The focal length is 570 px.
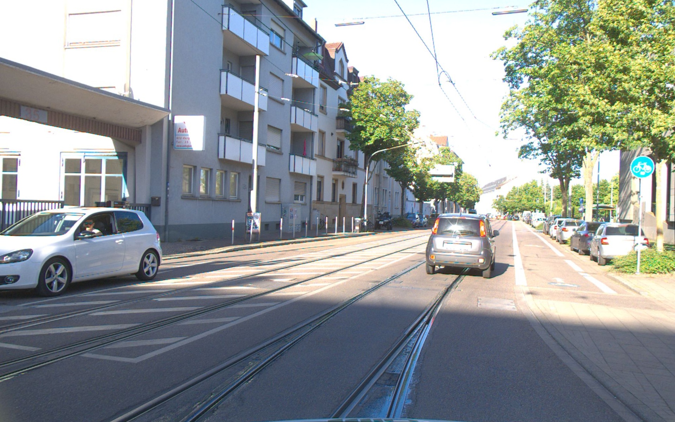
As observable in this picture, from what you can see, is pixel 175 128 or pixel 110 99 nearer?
pixel 110 99

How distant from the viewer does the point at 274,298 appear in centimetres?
964

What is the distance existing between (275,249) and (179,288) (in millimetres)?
11762

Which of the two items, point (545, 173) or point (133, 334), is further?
point (545, 173)

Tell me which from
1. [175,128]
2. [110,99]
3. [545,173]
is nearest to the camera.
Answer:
[110,99]

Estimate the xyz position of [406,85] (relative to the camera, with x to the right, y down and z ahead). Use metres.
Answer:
(4.48, -8.27, 40.30)

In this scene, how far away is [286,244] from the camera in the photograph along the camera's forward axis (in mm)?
25825

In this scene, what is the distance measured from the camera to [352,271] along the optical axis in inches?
561

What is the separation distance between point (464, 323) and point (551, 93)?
84.1ft

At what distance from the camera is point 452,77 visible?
643 inches

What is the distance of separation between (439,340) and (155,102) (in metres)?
18.6

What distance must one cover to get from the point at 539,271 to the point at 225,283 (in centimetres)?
969

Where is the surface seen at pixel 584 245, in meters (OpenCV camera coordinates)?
(10.59, 1.60, 24.89)

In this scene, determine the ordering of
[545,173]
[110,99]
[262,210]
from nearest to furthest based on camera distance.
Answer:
1. [110,99]
2. [262,210]
3. [545,173]

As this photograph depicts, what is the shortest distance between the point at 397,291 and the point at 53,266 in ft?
19.8

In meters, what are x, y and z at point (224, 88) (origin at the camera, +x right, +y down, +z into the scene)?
(-5.50, -5.31, 26.44)

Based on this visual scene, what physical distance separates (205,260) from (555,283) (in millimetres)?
9690

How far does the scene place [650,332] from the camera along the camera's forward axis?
7.92 m

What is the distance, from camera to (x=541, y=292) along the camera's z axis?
11660 millimetres

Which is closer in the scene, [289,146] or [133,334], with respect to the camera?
[133,334]

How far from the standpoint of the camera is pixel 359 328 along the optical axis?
735 centimetres

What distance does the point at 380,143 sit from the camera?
4121 cm

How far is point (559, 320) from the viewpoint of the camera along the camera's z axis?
28.1 feet
